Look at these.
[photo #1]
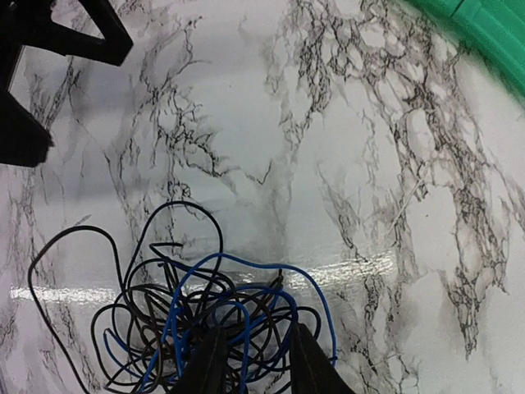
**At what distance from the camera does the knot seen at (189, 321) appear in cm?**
Maybe 13.9cm.

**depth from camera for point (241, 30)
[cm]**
It's 20.2cm away.

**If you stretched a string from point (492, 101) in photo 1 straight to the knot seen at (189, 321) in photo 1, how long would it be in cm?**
Best guess: 28.7cm.

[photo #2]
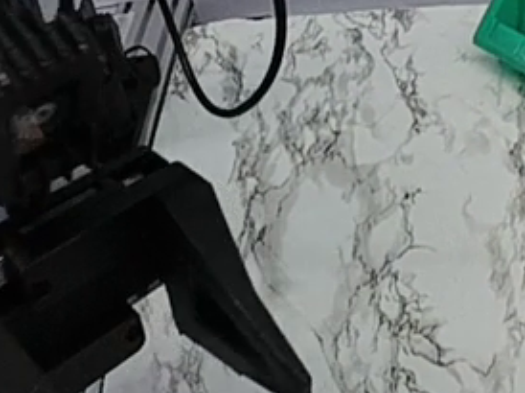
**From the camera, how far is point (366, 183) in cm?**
That's 50.4cm.

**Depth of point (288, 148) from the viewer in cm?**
It's about 54.5cm away.

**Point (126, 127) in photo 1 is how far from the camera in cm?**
Roughly 18.8cm from the viewpoint.

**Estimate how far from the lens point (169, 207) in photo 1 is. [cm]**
17.2cm.

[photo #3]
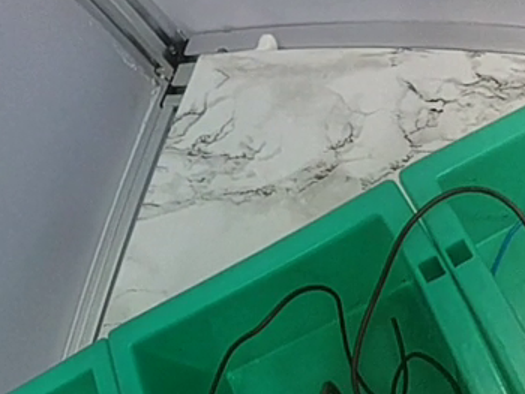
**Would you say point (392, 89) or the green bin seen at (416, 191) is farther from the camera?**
Point (392, 89) is farther.

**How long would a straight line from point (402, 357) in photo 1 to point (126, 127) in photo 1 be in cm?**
That's roughly 24.5cm.

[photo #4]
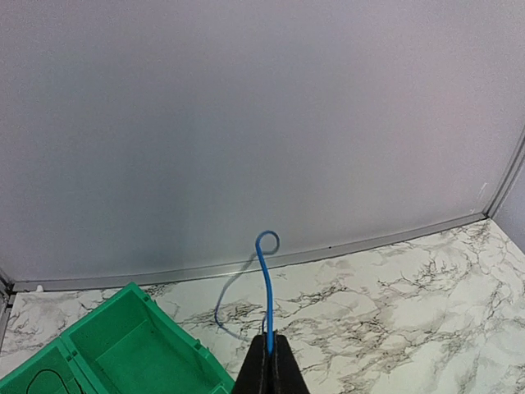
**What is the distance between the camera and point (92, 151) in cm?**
Looks like 28.7cm.

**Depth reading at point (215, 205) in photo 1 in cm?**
I'd estimate 17.1cm.

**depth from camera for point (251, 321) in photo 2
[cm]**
Estimated at 19.9cm.

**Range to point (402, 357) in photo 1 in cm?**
Around 14.2cm.

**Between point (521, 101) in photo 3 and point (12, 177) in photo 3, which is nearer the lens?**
Pretty sure it's point (521, 101) in photo 3.

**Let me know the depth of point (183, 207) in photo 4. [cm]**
Close to 37.0cm.

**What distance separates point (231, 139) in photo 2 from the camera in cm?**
Depth: 56.6cm.

